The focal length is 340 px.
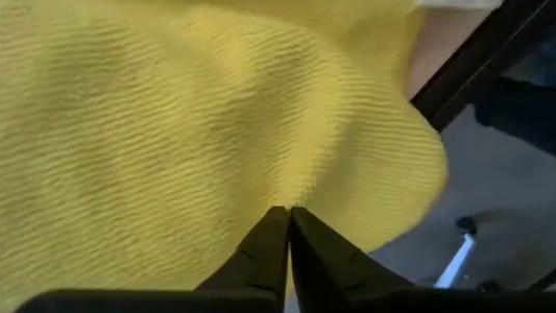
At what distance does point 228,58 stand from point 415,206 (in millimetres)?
97

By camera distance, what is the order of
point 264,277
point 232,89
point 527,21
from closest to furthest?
point 264,277
point 232,89
point 527,21

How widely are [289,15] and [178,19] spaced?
43 millimetres

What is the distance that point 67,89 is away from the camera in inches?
3.75

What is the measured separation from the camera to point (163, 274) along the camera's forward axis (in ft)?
0.357

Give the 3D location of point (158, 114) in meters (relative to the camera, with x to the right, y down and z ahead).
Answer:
(-0.038, -0.013, 0.104)

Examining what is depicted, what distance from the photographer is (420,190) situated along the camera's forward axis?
0.457 ft

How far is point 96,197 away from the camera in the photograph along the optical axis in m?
0.101

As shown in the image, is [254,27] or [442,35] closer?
[254,27]

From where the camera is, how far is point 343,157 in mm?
122

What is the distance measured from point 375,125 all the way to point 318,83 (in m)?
0.025

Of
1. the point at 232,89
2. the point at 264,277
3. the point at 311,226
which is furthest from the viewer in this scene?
the point at 232,89

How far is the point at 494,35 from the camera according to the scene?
0.480 feet

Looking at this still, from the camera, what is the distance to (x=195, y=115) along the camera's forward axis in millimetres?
106

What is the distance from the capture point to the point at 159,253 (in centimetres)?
10.7

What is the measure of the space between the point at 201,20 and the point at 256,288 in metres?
0.097

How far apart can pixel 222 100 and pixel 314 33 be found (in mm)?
40

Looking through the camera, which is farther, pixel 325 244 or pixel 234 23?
pixel 234 23

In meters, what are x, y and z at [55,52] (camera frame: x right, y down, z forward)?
(-0.063, -0.030, 0.093)

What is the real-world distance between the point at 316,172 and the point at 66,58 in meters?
0.085

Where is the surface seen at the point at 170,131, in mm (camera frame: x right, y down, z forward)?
(-34, -8, 105)

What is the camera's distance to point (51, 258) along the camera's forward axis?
0.097 metres

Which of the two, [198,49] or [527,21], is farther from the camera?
[527,21]
